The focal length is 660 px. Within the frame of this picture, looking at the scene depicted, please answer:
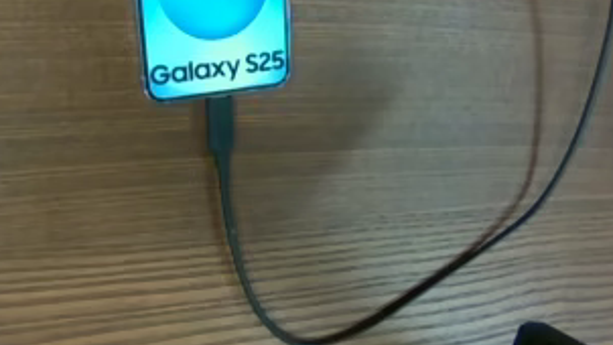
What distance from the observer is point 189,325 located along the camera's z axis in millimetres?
338

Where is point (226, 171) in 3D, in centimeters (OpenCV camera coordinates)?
(-4.0, -0.1, 32.1)

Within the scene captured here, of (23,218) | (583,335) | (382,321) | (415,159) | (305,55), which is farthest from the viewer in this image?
(583,335)

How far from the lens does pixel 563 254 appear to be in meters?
0.444

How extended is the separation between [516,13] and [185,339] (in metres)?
0.247

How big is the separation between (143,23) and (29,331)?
15.4cm

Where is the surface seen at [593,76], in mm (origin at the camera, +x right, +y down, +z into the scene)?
(164, -57, 412)

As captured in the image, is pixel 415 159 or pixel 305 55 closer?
pixel 305 55

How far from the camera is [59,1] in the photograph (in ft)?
0.859

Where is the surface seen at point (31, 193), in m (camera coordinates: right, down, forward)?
(-0.123, 0.010, 0.280)

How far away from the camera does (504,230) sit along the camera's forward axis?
416 millimetres

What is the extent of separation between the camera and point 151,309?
0.325 meters

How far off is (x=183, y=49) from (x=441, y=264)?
0.670 feet

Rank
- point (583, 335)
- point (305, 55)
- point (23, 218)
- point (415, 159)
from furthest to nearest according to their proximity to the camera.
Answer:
point (583, 335)
point (415, 159)
point (305, 55)
point (23, 218)

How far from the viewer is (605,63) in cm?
41.3

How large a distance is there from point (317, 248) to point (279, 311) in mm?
40

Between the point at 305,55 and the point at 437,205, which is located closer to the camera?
the point at 305,55

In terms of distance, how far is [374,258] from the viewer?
1.242 feet

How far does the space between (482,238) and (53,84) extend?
0.860 feet

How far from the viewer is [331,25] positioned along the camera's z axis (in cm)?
32.5

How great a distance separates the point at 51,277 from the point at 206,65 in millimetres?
122

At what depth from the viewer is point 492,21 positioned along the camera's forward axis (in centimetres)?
36.7

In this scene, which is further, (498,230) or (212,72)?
(498,230)
